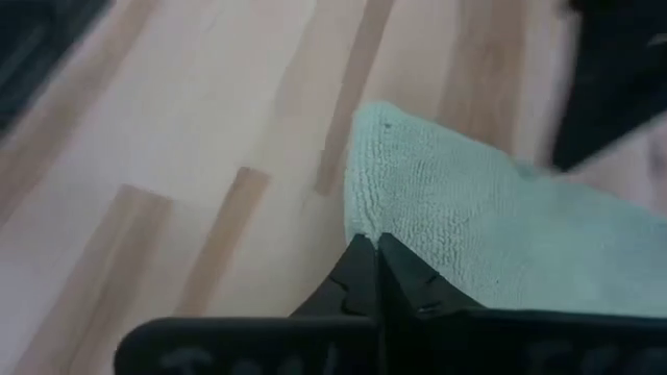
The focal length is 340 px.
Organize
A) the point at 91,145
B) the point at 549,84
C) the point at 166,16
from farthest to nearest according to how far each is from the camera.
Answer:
1. the point at 549,84
2. the point at 166,16
3. the point at 91,145

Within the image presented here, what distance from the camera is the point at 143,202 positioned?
14.3 centimetres

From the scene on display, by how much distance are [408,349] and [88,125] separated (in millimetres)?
162

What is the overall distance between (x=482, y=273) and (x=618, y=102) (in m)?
0.09

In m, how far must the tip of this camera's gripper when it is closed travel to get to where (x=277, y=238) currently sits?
0.05

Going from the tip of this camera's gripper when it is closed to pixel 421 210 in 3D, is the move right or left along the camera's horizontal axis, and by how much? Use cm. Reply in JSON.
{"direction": "right", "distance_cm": 2.9}

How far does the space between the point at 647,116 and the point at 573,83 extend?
0.089 ft

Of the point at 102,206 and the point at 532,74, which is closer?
the point at 102,206

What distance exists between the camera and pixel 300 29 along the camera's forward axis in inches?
7.44

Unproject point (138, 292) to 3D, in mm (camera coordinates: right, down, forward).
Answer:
(-77, 40, 131)

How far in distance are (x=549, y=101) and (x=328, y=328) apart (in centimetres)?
22.3

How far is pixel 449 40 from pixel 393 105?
67mm

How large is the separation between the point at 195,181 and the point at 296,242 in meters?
0.05

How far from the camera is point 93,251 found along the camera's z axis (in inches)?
5.24

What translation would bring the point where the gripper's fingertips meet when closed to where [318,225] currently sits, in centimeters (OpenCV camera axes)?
(-1.8, -0.2, 4.3)

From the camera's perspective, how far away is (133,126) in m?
0.15

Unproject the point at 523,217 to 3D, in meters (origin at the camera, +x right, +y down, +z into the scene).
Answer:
(0.096, 0.014, 0.171)

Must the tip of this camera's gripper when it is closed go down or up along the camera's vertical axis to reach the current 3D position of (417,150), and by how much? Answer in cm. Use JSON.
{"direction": "up", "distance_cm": 3.8}

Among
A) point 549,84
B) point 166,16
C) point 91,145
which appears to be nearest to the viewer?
point 91,145

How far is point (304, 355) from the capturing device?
0.116ft

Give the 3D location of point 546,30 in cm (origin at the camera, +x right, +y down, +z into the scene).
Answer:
(14.2, -10.7, 22.4)

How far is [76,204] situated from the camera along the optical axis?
0.14 meters

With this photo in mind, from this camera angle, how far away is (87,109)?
0.15 m

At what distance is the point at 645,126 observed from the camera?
124 mm

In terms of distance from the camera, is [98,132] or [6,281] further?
[98,132]

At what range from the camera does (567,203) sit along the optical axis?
17.8 cm

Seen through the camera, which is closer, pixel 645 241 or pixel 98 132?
pixel 98 132
